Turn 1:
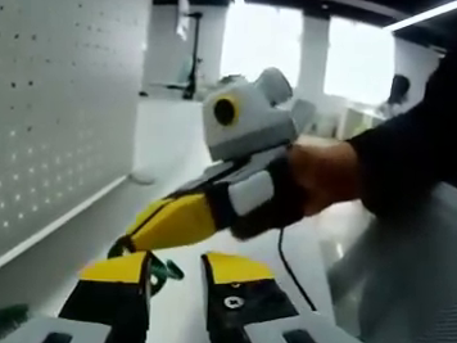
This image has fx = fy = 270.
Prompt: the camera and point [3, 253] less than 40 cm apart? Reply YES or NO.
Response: YES

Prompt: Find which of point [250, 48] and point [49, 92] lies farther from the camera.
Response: point [250, 48]

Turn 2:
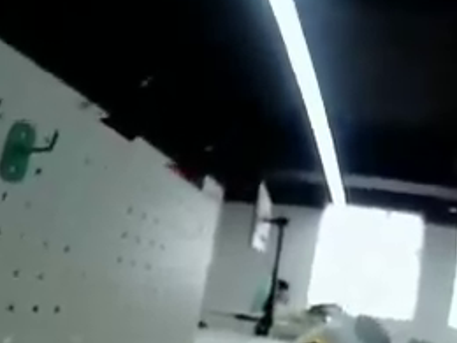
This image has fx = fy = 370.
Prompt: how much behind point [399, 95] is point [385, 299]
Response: 143.8 cm

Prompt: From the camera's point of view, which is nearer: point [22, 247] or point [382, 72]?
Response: point [22, 247]

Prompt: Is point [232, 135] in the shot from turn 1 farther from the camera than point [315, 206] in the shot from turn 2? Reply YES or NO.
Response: NO

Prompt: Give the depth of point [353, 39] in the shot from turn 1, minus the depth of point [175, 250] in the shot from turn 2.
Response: 399.5 cm

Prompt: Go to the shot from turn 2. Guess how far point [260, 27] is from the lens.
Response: 269.1 cm

